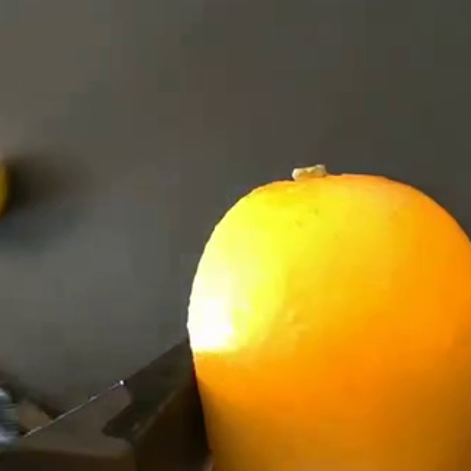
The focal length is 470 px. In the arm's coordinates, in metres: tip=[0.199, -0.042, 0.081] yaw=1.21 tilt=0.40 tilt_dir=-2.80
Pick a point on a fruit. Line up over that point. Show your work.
Fruit: at (346, 346)
Where the gripper would land: (342, 345)
Gap right in the image ≈ 0.008 m
Gap up in the image ≈ 0.009 m
Image right, in the arm's axes = (cos(yaw), sin(yaw)) = (cos(1.21), sin(1.21)) = (0.353, 0.936)
Image up, in the arm's axes = (-sin(yaw), cos(yaw)) = (-0.936, 0.353)
Move = gap right × image right + gap up × image up = 0.008 × (0.353, 0.936) + 0.009 × (-0.936, 0.353) = (-0.006, 0.011) m
Target = tip + move = (0.199, -0.042) + (-0.006, 0.011) = (0.193, -0.031) m
Length of the move = √((-0.006)² + 0.011²) = 0.013 m
Already lined up (within 0.02 m)? 0.013 < 0.02, so yes
